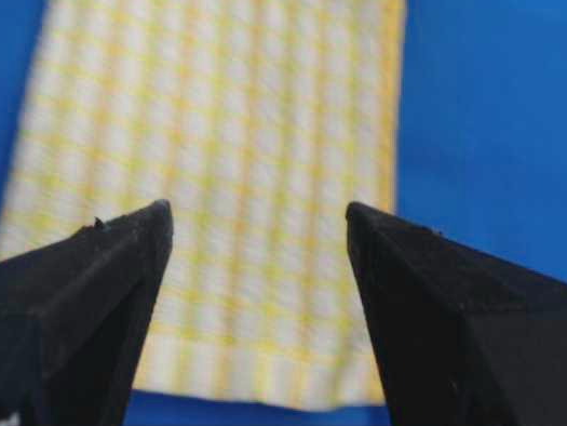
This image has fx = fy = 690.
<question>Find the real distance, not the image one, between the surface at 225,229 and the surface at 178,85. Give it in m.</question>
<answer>approx. 0.057 m</answer>
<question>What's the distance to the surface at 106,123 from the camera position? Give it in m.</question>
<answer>approx. 0.240 m</answer>
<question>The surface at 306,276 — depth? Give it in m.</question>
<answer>approx. 0.247 m</answer>
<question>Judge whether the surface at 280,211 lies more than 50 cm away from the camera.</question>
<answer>no</answer>
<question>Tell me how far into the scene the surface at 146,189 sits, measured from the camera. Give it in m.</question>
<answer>approx. 0.238 m</answer>
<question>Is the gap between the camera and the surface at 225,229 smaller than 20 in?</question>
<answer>yes</answer>
